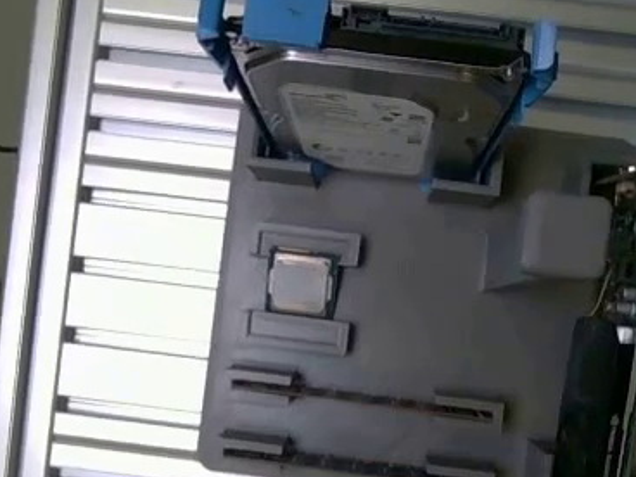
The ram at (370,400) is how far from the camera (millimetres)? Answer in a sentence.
The estimated depth of the ram at (370,400) from the camera is 369 mm.
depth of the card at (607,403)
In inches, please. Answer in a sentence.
Seen from the camera, the card at (607,403) lies at a depth of 11.7 in.
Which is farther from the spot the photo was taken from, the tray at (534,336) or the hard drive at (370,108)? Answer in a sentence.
Of the tray at (534,336) and the hard drive at (370,108), the one with the larger depth is the tray.
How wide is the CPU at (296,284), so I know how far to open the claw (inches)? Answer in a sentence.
Measured across, the CPU at (296,284) comes to 1.4 in.
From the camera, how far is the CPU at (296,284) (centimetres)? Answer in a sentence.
Relative to the camera, the CPU at (296,284) sits at a depth of 36.3 cm.
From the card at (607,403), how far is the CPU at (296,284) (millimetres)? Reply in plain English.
Straight-line distance, the card at (607,403) to the CPU at (296,284): 166 mm.
